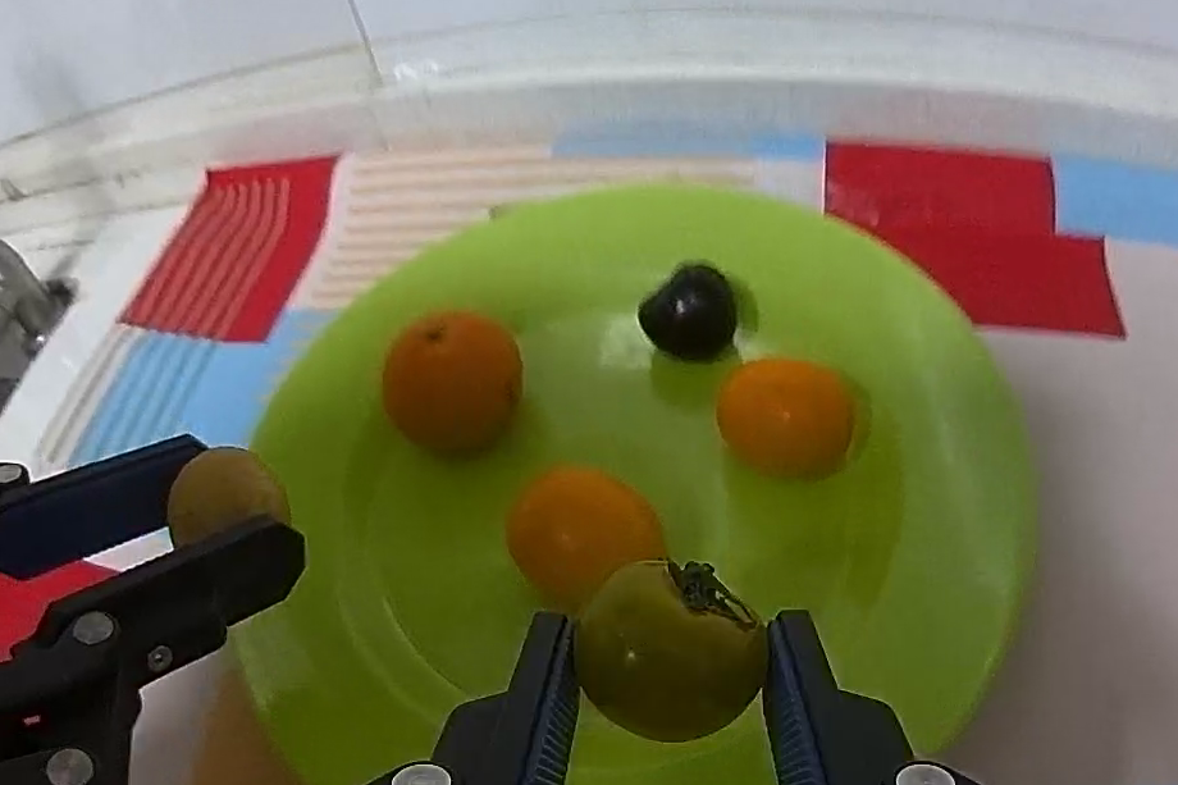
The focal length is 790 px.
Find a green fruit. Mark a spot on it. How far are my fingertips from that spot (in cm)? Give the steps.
Where the fingertips would meet: pixel (676, 640), depth ≈ 12.9 cm
Green fruit: pixel (669, 653), depth ≈ 10.5 cm
Ahead = object depth - fingertip depth = 10.5 - 12.9 = -2.4 cm
Right of the fingertips ≈ -0.1 cm
Down from the fingertips ≈ -0.5 cm
Straight-line distance = √(ahead² + right² + down²) = √((-2.4)² + (-0.1)² + (-0.5)²) = 2.5 cm
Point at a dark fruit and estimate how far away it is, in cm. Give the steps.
Location: (690, 319)
Edges: (659, 349), (729, 283)
Apparent size = √((729 - 659)² + (349 - 283)²) = 96 px
Real size ≈ 2.7 cm
Depth = focal length × real size / apparent size = 790 × 2.7 / 96 = 22.2 cm
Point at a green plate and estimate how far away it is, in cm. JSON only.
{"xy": [405, 614], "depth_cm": 19.5}
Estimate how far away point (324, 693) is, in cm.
17.2
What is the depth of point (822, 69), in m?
0.261
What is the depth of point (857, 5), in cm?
24.8
